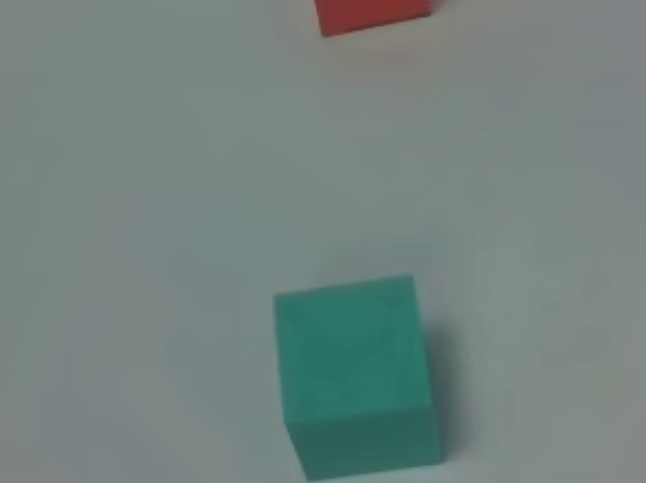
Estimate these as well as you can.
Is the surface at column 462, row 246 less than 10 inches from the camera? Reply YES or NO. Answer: NO.
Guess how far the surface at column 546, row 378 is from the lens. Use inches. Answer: Somewhere near 15.0 inches.
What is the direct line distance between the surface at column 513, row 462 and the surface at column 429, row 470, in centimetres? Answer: Approximately 2.3 centimetres.
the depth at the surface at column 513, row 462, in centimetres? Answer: Estimated at 36.8 centimetres.
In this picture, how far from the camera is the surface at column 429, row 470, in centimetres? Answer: About 36.9 centimetres from the camera.
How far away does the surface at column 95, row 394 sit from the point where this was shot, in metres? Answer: Around 0.396 metres.
